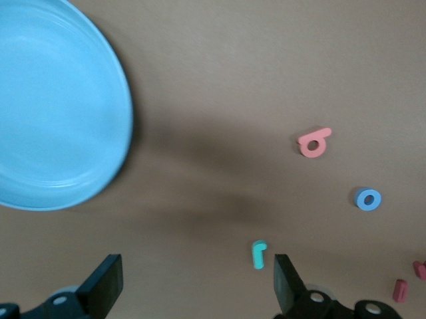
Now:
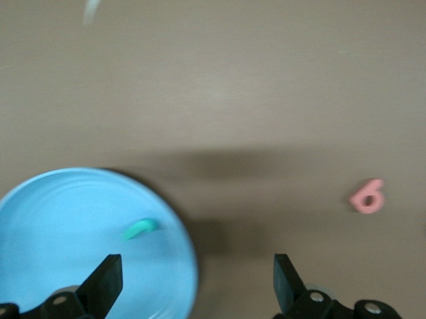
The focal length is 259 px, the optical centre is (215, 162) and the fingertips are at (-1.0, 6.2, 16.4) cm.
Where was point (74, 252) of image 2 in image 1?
out of view
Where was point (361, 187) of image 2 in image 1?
[311, 131]
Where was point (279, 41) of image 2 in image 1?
out of view
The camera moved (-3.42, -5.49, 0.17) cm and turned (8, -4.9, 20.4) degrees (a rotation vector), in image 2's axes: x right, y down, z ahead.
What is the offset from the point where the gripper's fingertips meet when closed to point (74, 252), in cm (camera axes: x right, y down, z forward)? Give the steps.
Same point in image 1: out of view, so can't triangulate
Estimated depth ≈ 25.0 cm
Right of the camera ≈ -13.8 cm
Down from the camera ≈ 8.8 cm
From the fingertips = (right, down, depth) − fingertips = (-13.8, 8.8, 25.0) − (-1.0, 6.2, 16.4) = (-12.8, 2.6, 8.6) cm
Between the fingers? no
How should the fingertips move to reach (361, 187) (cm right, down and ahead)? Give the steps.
Same point in image 1: (311, 131)
Lens distortion: small
With the camera's turn undone = (311, 131) rotated by (-8, 4.9, -20.4) degrees = (324, 130)
Shift in y = 130 − 187 = -57 px
Pixels from centre = 130 − 162 = -32 px
Depth = (focal length × move down − pixels from centre × move ahead) ÷ shift = (259 × (-5.49) − (-32) × 0.17) ÷ (-57) = (-1421.91 − (-5.44)) ÷ (-57) = -1416.47 ÷ (-57) = 24.9 cm
Right of the camera ≈ 14.2 cm
Down from the camera ≈ 2.5 cm
From the fingertips = (right, down, depth) − fingertips = (14.2, 2.5, 24.9) − (-1.0, 6.2, 16.4) = (15.2, -3.7, 8.5) cm
Between the fingers? no
